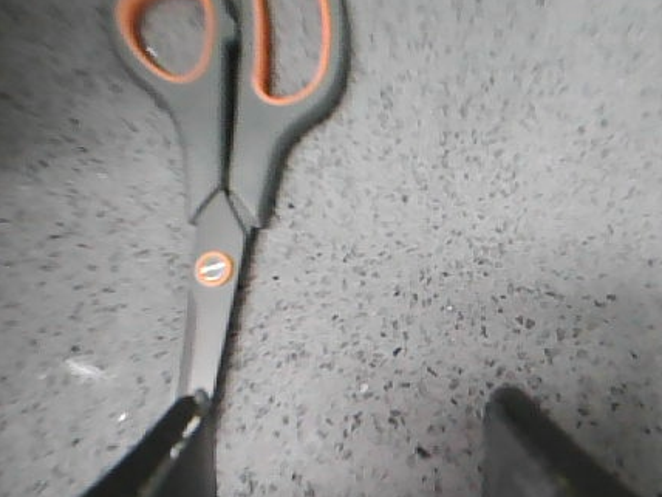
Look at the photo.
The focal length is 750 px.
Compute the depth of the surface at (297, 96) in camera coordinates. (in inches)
The surface at (297, 96) sits about 9.3 inches away.

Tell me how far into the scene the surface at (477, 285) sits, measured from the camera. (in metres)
The depth is 0.226 metres.

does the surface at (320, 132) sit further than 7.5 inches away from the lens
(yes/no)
Yes.

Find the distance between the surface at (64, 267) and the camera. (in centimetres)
It's 23.6 centimetres away.

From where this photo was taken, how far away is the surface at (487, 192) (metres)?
The depth is 0.235 metres.

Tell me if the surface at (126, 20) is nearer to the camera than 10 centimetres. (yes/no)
No.

